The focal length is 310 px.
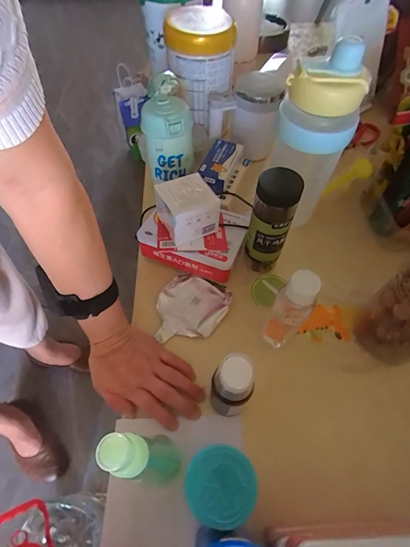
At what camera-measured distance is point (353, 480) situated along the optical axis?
1.202ft

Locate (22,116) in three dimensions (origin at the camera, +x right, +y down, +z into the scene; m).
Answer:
(-0.122, -0.105, 0.206)

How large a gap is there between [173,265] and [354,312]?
0.873ft

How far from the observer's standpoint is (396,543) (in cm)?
20.5

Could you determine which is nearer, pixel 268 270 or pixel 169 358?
pixel 169 358

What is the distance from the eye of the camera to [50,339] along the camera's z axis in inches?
34.11

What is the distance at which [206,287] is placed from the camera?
0.459 meters

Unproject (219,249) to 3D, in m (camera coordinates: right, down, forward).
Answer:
(0.021, -0.034, 0.439)

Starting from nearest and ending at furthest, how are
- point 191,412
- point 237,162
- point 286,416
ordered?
point 191,412, point 286,416, point 237,162

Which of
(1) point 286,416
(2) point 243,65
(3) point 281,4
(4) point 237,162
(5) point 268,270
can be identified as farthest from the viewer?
(3) point 281,4

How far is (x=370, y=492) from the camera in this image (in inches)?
14.06

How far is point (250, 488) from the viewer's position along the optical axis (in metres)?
0.236

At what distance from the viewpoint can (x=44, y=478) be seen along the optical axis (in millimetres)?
734

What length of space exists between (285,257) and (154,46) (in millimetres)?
523

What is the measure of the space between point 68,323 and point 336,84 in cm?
84.2

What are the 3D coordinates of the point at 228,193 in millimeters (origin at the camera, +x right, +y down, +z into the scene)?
(38, -132, 510)

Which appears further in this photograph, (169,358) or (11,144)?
(169,358)

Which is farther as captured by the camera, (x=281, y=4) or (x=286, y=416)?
(x=281, y=4)

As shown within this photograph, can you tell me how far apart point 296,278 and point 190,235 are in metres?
0.172

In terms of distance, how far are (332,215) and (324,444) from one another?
0.364 m

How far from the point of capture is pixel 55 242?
0.282 metres

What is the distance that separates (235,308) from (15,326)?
48.4cm

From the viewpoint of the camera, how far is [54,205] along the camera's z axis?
259 mm
